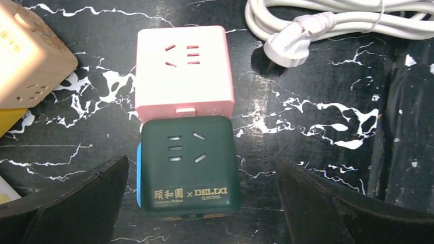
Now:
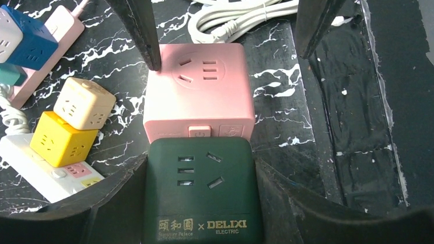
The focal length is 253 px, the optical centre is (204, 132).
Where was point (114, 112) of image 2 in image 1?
[67, 86]
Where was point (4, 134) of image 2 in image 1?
out of view
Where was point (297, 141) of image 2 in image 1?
hidden
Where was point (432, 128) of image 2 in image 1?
out of view
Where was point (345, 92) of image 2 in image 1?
[415, 164]
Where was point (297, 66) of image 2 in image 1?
[375, 112]
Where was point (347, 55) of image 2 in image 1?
[433, 119]
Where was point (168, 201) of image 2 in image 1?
moved
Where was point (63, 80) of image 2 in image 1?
out of view
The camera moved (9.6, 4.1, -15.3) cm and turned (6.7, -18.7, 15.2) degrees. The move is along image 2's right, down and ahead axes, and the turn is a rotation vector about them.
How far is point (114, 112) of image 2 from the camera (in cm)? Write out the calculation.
Same point in image 1: (67, 86)
Lens distortion: small
With the camera's turn undone = (67, 86) rotated by (-6.7, 18.7, -15.2) degrees = (158, 142)
Shift in x = 158 - 114 = 44 px
Pixels from centre = 158 - 204 = -46 px
Depth = (focal length · move right - pixels from centre · move ahead) / shift = (253 · 9.6 - (-46) · (-15.3)) / 44 = (2428.8 - 703.8) / 44 = 1725 / 44 = 39.2 cm
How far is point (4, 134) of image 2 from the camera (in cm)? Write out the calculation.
Same point in image 1: out of view, so can't triangulate
Estimated depth ≈ 46.2 cm
